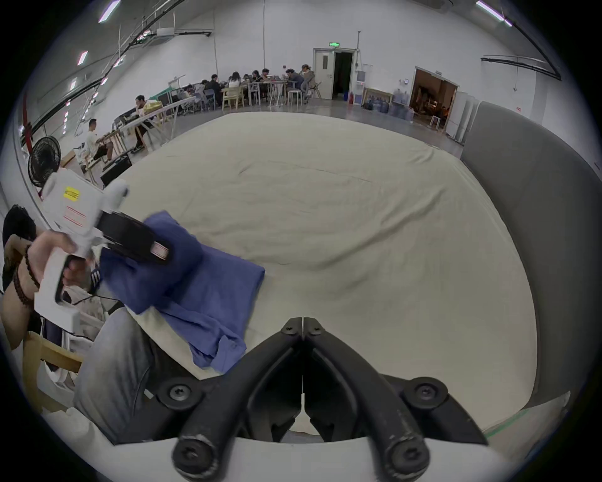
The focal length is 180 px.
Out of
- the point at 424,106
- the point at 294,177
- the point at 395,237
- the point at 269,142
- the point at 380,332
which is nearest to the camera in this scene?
the point at 380,332

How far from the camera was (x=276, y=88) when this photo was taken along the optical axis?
439.8 cm

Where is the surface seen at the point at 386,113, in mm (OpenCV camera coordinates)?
(3040, -4533, 4800)

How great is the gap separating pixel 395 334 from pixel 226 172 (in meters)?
0.63

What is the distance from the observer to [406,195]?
0.48 metres

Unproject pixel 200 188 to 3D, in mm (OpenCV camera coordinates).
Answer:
(-310, -165, 480)

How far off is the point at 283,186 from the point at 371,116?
5.67 metres

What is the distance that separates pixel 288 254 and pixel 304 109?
539.5 centimetres

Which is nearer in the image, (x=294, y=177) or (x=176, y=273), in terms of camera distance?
(x=176, y=273)

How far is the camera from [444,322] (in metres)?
0.24

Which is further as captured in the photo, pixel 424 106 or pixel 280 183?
pixel 424 106

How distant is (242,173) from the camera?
1.726ft

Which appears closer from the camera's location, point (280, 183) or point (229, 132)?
point (280, 183)

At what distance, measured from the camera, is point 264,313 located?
25.9 centimetres

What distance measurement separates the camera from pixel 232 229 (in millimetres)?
370

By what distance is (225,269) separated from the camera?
290 millimetres

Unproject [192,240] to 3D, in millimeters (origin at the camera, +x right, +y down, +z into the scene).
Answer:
(-193, -2, 280)

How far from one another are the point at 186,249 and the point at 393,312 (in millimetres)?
368

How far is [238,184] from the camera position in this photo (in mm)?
487

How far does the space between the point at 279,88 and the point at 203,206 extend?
6.30m

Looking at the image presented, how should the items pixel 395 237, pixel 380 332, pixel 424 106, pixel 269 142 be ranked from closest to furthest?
pixel 380 332 < pixel 395 237 < pixel 269 142 < pixel 424 106

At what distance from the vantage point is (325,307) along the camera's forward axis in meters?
0.27

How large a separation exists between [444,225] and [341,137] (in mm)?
655
